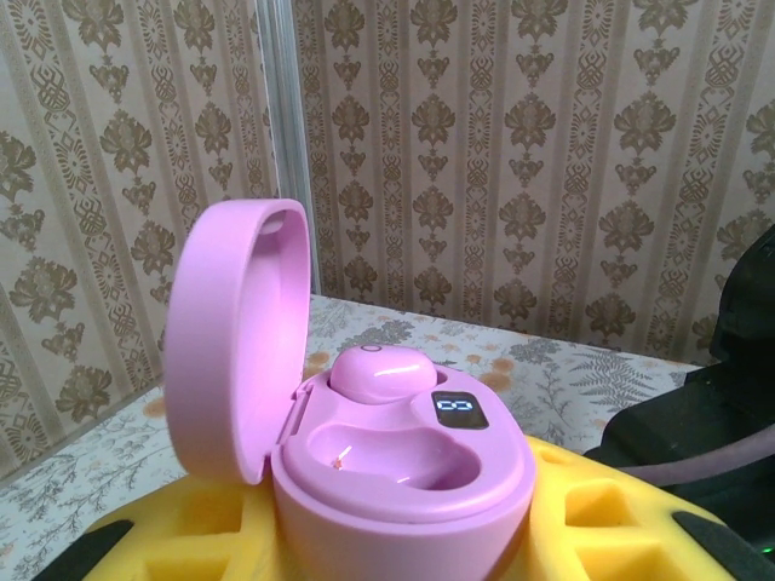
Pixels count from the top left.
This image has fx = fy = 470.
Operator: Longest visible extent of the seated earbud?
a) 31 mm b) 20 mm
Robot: b
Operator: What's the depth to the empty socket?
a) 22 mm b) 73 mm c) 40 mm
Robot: b
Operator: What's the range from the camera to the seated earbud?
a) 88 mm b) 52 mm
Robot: a
